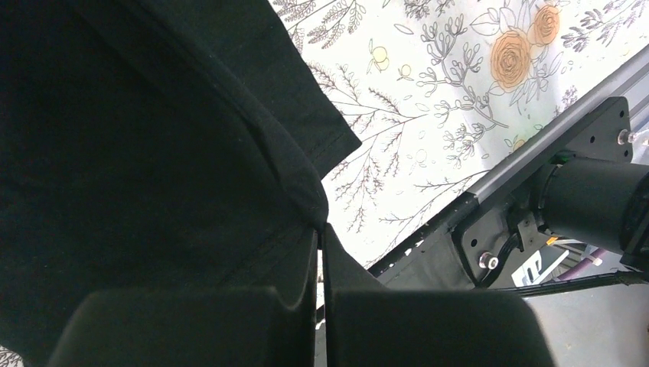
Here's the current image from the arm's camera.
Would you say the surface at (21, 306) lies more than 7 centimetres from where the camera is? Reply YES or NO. YES.
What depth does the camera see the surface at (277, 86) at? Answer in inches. About 6.6 inches.
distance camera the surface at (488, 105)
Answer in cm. About 23.0 centimetres.
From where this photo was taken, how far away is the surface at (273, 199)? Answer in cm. About 18.0 centimetres.
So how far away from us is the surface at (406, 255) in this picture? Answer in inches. About 9.0 inches.
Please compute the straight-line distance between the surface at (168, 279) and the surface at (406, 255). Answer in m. About 0.149 metres.
